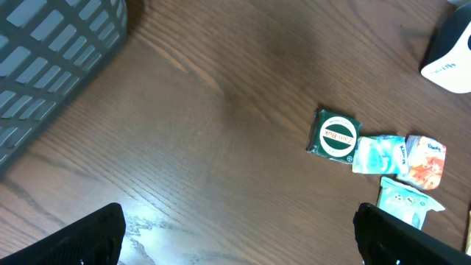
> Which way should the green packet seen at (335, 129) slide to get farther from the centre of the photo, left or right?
right
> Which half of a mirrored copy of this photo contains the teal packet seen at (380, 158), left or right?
left
